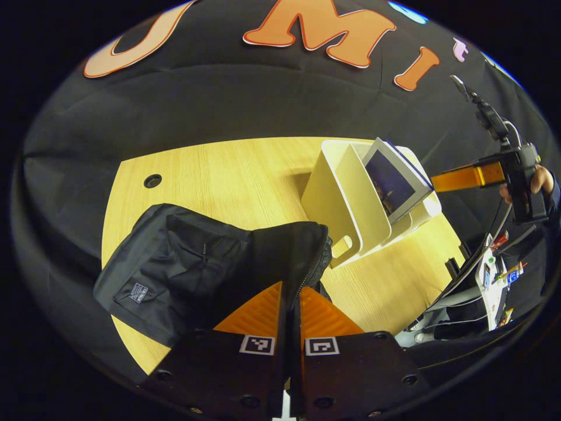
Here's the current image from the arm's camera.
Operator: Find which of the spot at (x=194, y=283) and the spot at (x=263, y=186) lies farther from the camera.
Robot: The spot at (x=263, y=186)
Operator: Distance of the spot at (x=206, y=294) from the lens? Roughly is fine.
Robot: 28 cm
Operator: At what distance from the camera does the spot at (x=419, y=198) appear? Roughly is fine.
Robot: 27 cm
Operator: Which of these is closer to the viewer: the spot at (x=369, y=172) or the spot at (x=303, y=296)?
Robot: The spot at (x=303, y=296)
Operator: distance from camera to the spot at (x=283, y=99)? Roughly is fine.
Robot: 47 cm
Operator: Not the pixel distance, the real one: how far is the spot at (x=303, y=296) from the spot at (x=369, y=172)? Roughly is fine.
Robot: 37 cm
